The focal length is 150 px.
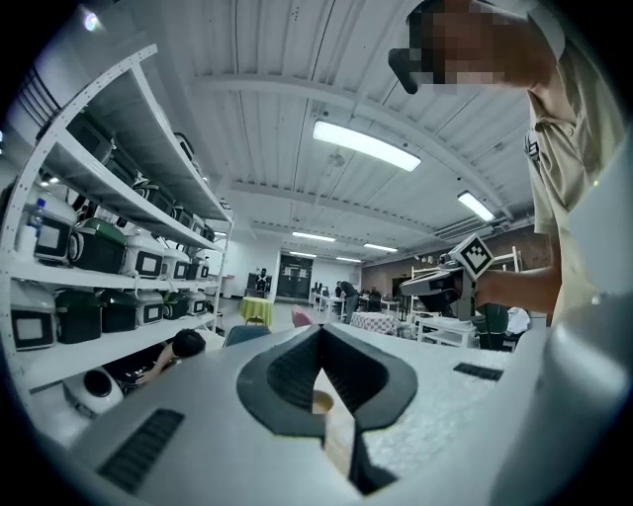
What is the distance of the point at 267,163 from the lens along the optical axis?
83.29 inches

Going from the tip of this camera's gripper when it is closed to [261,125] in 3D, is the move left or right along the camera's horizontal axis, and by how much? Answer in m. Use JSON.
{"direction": "left", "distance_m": 0.692}

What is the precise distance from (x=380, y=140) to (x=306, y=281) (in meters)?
4.77

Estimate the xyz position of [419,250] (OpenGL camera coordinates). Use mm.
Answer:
(3217, 18, -4206)

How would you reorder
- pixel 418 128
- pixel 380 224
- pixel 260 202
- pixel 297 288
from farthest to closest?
pixel 297 288
pixel 380 224
pixel 260 202
pixel 418 128

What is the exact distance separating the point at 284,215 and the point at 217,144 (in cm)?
244.5

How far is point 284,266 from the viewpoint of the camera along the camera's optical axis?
5305 mm

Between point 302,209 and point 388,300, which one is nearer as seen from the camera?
point 302,209

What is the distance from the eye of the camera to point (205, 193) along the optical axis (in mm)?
1124

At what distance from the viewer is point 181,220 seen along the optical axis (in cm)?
99.4

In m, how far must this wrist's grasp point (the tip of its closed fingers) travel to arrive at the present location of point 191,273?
1.66

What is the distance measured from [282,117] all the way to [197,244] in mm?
1733

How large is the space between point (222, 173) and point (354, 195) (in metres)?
2.38

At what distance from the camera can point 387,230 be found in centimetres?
407.1

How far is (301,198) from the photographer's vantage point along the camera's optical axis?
2784 mm

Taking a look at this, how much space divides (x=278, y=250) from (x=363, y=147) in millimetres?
4222

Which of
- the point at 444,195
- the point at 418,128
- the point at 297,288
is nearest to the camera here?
the point at 418,128

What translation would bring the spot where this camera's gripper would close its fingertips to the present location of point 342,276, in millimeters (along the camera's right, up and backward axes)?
(881, -854, -5192)

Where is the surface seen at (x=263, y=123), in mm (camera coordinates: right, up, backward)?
(-650, 1536, -1407)

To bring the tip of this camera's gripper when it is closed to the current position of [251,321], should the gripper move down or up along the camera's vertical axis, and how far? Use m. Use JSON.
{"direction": "down", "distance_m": 1.337}

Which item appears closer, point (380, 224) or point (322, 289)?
point (380, 224)

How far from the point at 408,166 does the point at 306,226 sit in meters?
3.45

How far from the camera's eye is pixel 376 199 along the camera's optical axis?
2.74 metres

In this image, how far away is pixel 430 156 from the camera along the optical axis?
150.8 cm

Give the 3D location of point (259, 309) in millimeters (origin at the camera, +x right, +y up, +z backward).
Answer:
(-1101, -1111, -2614)

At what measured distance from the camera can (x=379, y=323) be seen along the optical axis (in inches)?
100.43
